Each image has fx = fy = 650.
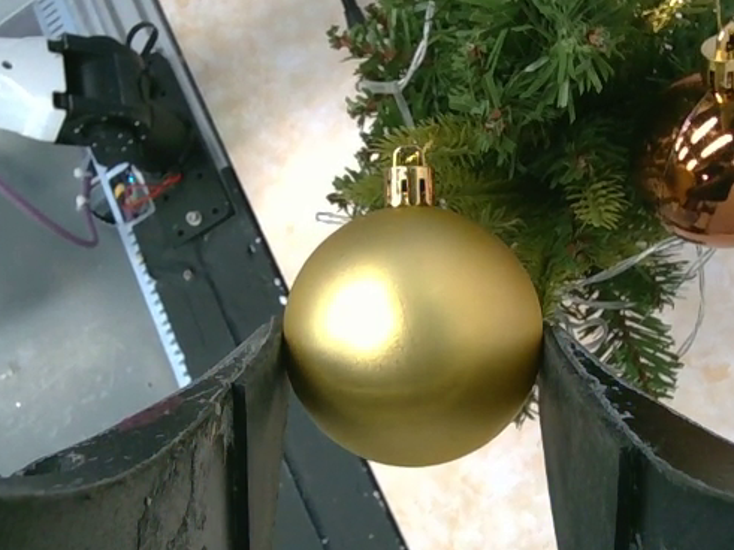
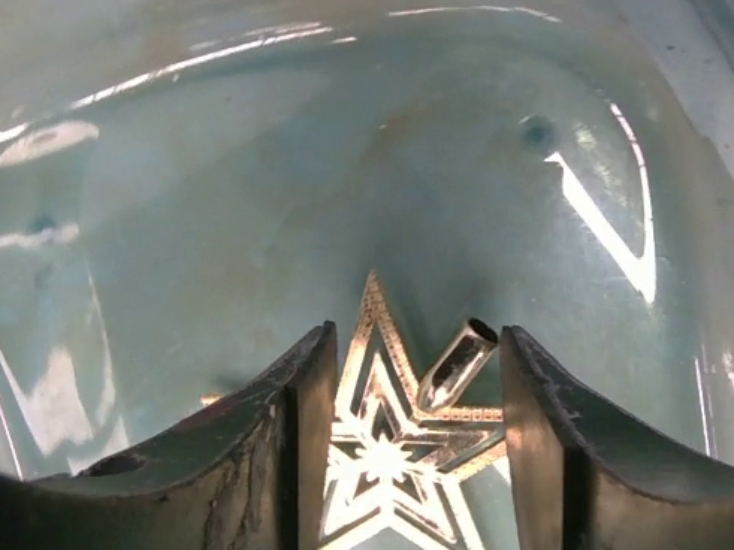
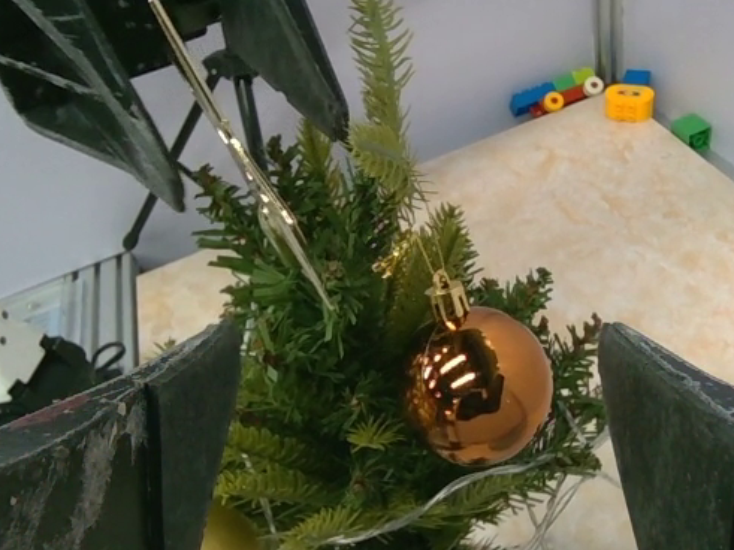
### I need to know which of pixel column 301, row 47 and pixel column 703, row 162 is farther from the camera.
pixel column 703, row 162

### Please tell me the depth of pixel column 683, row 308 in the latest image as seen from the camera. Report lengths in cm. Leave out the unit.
60.7

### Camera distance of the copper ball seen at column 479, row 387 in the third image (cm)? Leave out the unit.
17.9

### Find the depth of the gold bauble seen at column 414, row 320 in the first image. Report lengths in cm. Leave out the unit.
12.6

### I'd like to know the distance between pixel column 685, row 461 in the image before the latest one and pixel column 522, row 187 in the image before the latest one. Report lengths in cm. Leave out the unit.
8.9

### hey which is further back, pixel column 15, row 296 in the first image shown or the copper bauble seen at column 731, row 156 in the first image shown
pixel column 15, row 296 in the first image shown

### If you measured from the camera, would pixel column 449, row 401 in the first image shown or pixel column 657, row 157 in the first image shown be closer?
pixel column 449, row 401 in the first image shown

